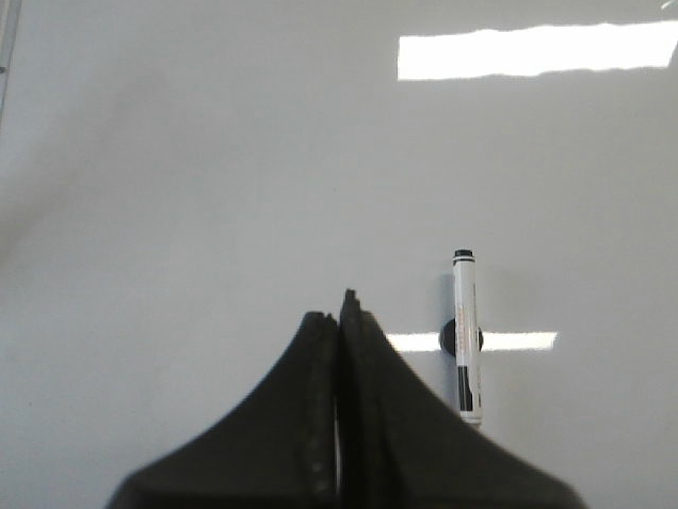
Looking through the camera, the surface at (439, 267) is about 395 millimetres away.
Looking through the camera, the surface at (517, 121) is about 425 millimetres away.
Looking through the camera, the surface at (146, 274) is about 396 millimetres away.
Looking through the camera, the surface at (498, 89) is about 432 millimetres away.
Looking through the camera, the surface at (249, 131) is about 425 millimetres away.
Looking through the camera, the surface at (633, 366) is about 376 millimetres away.
